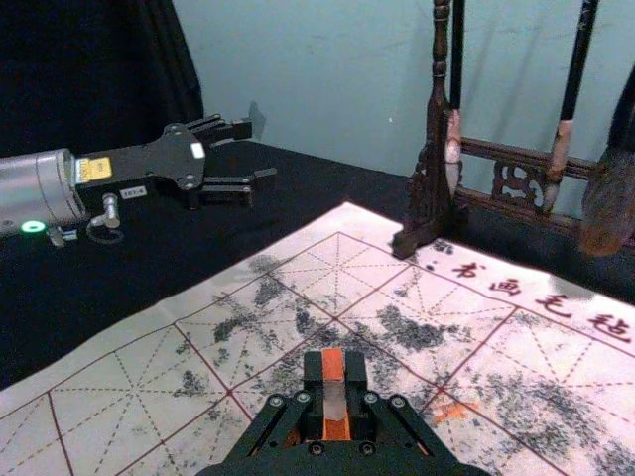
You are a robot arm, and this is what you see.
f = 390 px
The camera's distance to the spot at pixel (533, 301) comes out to 298 millimetres.
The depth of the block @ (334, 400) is 144 millimetres.
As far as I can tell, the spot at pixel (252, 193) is 301 millimetres from the camera.
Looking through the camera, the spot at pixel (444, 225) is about 390 millimetres away.
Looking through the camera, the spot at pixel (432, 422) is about 229 millimetres away.
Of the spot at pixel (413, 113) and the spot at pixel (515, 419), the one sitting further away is the spot at pixel (413, 113).
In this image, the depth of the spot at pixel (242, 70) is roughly 724 millimetres.
